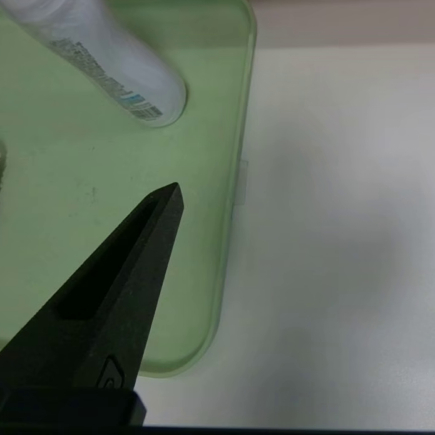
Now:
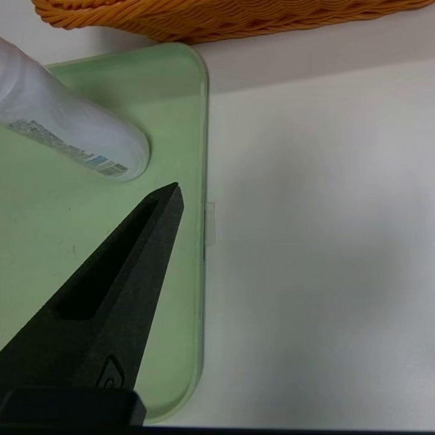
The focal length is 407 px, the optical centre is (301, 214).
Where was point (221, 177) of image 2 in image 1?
[258, 136]
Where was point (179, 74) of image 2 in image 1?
[226, 23]
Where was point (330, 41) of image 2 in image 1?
[389, 10]
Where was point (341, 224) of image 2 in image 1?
[381, 200]
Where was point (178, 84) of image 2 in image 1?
[223, 33]
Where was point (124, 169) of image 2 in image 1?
[159, 113]
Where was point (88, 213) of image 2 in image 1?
[113, 156]
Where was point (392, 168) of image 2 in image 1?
out of view
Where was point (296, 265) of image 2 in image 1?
[328, 236]
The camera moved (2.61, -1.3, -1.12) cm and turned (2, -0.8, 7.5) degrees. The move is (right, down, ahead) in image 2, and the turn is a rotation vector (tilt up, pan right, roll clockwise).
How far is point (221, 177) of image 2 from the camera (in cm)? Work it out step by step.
Match in image 1: (258, 136)
Lens distortion: small
Without the rotation = (258, 136) rotated by (-2, 0.8, -7.5) degrees = (255, 157)
Disparity in x = 255 − 221 = 34 px
Pixels from centre = 255 − 301 = -46 px
Depth = (focal length × move right − pixels from centre × move ahead) ÷ disparity = (407 × 2.61 − (-46) × (-1.12)) ÷ 34 = (1062.27 − 51.52) ÷ 34 = 1010.75 ÷ 34 = 29.7 cm
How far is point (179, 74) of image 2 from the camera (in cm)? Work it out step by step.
Match in image 1: (226, 23)
Lens distortion: small
Without the rotation = (226, 23) rotated by (-2, 0.8, -7.5) degrees = (210, 51)
Disparity in x = 210 − 179 = 31 px
Pixels from centre = 210 − 301 = -91 px
Depth = (focal length × move right − pixels from centre × move ahead) ÷ disparity = (407 × 2.61 − (-91) × (-1.12)) ÷ 31 = (1062.27 − 101.92) ÷ 31 = 960.35 ÷ 31 = 31.0 cm
